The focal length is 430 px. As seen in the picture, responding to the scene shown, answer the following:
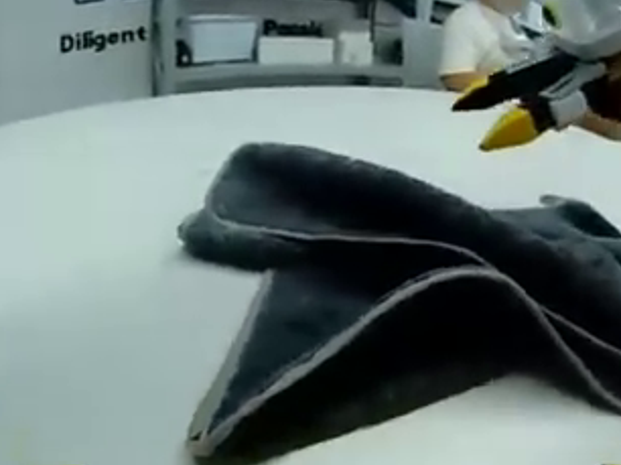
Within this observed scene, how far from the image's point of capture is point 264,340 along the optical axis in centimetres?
22.5

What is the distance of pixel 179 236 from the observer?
0.325 meters

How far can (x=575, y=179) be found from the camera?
598 mm

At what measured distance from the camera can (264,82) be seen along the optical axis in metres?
2.581

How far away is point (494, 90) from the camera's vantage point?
1.331ft

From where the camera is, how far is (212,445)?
0.153m

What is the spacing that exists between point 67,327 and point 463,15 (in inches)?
64.99

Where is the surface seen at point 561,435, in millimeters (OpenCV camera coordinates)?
(129, 101, 175)

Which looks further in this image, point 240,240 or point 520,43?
point 520,43

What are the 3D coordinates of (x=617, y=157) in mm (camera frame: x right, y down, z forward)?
(748, -211, 855)

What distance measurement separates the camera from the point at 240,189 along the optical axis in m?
0.338

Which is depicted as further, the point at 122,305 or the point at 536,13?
the point at 536,13

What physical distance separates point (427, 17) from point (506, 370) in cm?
266.6

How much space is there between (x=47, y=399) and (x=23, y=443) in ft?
0.101

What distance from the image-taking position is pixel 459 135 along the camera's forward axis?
0.764 metres

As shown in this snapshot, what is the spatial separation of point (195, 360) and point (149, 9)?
2.654m

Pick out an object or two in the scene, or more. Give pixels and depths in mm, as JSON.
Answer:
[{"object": "dark grey towel", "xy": [433, 295], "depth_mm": 200}, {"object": "white table", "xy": [27, 287], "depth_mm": 271}]

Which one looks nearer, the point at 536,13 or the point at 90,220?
the point at 90,220
